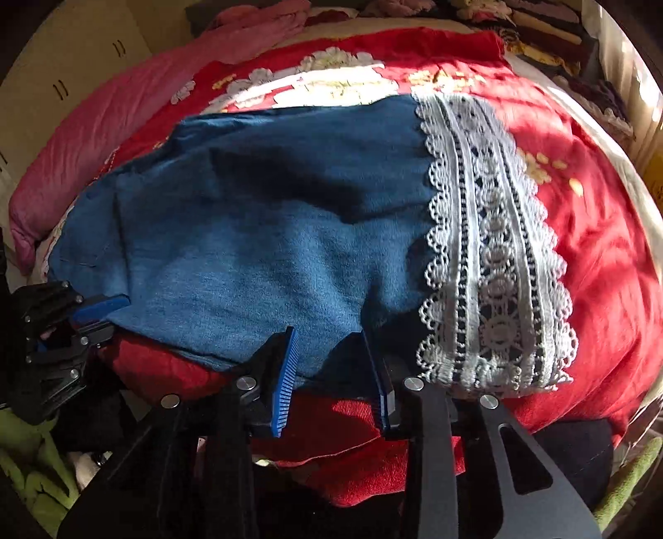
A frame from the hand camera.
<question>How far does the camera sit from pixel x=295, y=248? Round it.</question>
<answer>That's 14 cm.</answer>
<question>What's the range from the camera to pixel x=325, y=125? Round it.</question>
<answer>Pixel x=325, y=125 sits about 14 cm away.</answer>
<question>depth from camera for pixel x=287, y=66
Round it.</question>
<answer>About 33 cm.</answer>
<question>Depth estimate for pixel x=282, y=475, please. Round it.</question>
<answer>Roughly 15 cm.</answer>
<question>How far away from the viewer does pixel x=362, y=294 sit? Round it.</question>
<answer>Pixel x=362, y=294 sits about 12 cm away.</answer>
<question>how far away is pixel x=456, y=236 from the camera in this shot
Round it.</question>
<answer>Somewhere near 11 cm.</answer>
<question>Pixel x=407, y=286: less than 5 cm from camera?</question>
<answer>no</answer>
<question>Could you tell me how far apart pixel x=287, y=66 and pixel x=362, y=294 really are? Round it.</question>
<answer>Roughly 44 cm in a straight line.</answer>
